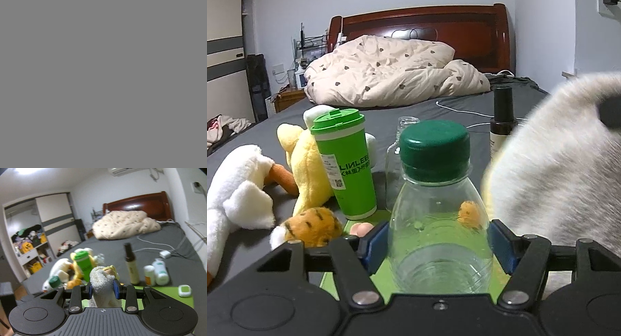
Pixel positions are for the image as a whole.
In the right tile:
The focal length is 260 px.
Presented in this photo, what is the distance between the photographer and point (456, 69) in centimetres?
119.7

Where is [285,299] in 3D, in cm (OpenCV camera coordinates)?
(-3.6, 3.5, 5.6)

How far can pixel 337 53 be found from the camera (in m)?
1.28

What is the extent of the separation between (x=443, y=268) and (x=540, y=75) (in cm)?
150.5

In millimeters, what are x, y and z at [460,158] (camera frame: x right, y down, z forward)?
(20, -4, 108)

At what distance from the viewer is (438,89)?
1.13 meters

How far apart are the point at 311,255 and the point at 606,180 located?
16.4 cm

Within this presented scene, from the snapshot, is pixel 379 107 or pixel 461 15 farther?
pixel 461 15

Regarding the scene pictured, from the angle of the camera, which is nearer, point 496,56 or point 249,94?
point 496,56

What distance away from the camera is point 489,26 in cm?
176.9

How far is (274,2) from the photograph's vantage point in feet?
6.38

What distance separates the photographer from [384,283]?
0.30 m

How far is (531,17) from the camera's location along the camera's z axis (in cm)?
132.6

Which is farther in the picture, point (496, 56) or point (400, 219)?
point (496, 56)

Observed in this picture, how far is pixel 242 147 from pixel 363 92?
0.71 metres

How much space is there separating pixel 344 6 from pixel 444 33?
96.9 cm

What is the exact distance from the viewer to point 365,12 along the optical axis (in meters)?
1.93
